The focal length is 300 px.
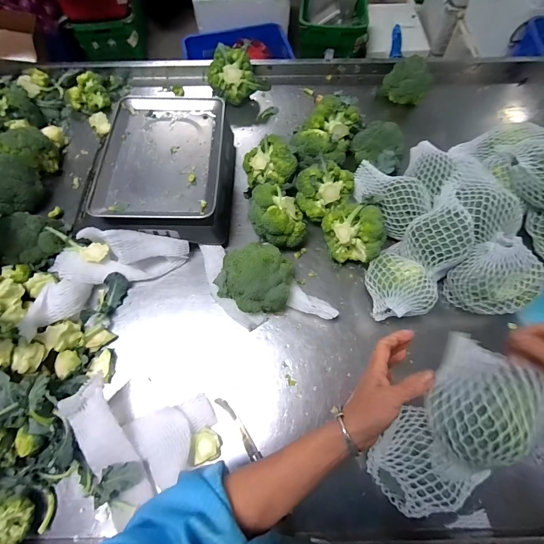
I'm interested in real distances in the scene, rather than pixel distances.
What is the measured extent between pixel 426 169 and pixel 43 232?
807 mm

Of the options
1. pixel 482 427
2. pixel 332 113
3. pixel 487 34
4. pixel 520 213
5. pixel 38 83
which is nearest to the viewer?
pixel 482 427

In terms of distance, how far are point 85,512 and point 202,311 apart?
0.356 meters

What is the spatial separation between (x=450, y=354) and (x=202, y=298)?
440 mm

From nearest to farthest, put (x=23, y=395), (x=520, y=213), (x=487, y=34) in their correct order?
(x=23, y=395) → (x=520, y=213) → (x=487, y=34)

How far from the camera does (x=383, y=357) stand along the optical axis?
1.214 ft

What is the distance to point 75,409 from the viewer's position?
47.5 cm

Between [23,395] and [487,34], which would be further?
[487,34]

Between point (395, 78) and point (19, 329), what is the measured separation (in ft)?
3.249

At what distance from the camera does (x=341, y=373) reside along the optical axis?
0.555 meters

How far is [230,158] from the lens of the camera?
0.704 meters

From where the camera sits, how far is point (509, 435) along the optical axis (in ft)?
1.056

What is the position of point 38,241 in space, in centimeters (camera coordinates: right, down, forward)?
(-47.7, -6.3, 61.3)

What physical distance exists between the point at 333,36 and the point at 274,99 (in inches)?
53.03

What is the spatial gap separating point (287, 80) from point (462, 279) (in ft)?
2.382

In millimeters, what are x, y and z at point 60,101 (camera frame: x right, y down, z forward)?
(-573, -464, 813)

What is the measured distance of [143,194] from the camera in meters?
0.594

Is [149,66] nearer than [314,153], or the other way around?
[314,153]

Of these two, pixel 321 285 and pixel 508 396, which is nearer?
pixel 508 396

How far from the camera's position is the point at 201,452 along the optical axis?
1.578 ft

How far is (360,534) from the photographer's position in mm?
460

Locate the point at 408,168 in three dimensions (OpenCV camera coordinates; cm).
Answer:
(31.3, -23.6, 68.5)

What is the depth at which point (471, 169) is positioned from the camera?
1.941 feet
